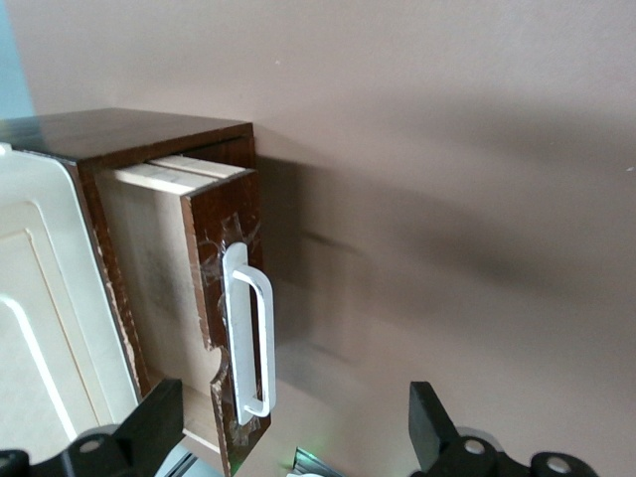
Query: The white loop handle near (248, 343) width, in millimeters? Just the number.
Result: 42
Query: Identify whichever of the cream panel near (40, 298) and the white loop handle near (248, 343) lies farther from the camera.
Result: white loop handle
